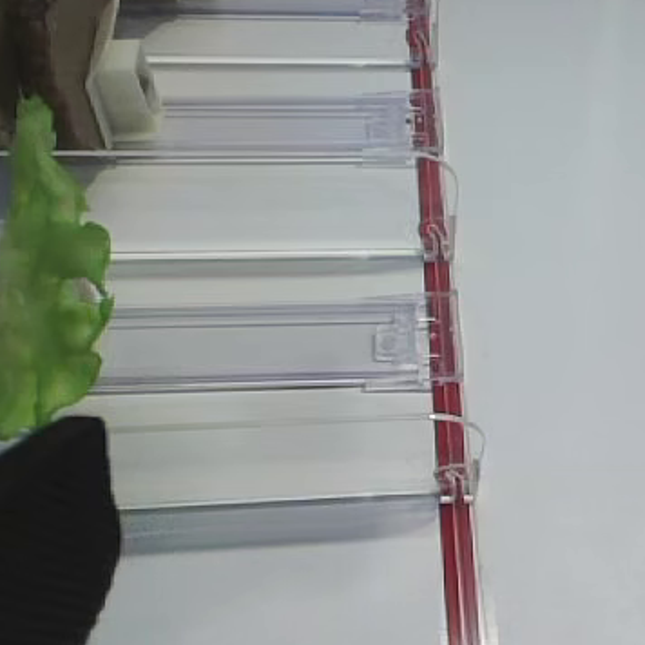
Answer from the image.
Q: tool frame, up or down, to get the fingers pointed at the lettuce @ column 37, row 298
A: It's down.
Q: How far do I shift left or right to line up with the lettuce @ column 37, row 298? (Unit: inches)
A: Estimate: 4.4 in left.
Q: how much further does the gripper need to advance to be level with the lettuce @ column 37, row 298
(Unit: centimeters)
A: Approximately 13.4 cm.
